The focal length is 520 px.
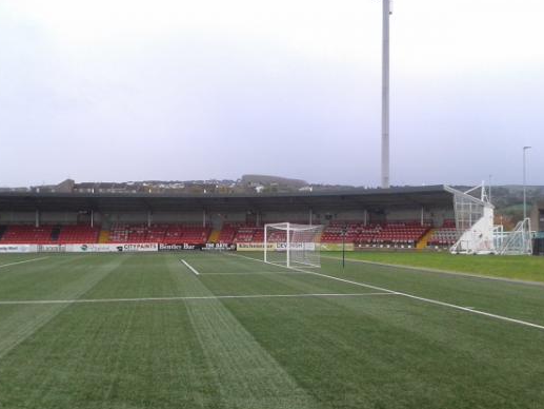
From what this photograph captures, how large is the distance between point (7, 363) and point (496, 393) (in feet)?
17.8

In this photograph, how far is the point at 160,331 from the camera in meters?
8.28

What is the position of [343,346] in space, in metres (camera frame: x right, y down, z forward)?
(0.98, 1.95, 7.13)

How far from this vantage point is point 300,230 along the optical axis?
36.5m

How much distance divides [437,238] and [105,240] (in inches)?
1477

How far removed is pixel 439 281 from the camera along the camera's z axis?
720 inches

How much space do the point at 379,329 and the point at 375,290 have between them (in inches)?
261

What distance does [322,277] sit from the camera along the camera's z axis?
64.7 feet

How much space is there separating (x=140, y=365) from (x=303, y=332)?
9.68ft

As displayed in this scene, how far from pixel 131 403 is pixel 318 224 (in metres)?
61.7

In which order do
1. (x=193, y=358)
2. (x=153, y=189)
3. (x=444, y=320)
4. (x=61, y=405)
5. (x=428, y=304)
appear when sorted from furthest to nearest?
1. (x=153, y=189)
2. (x=428, y=304)
3. (x=444, y=320)
4. (x=193, y=358)
5. (x=61, y=405)

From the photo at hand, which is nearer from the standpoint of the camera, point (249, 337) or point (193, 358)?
point (193, 358)

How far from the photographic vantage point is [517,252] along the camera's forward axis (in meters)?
42.8

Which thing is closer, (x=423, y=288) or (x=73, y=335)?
(x=73, y=335)

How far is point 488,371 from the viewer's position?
5795mm

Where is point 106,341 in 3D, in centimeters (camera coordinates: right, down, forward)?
(-240, 198, 750)

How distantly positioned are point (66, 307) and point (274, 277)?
9.62 metres

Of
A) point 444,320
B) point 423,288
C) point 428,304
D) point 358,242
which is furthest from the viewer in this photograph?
point 358,242

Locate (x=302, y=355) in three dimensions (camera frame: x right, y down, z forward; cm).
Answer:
(38, 190, 653)

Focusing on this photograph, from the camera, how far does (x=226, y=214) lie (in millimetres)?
68050

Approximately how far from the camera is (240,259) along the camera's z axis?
1376 inches

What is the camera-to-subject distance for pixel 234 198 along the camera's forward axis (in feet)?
207

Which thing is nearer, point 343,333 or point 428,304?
point 343,333
